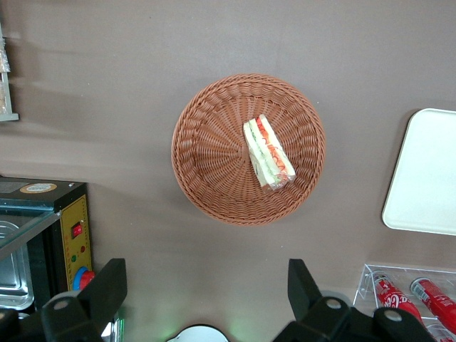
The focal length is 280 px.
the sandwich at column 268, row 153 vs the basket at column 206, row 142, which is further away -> The basket, it's more distant.
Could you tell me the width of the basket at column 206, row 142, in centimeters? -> I'd put it at 28.9 cm.
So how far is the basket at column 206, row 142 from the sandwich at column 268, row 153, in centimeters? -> Around 14.0 cm, point to point.
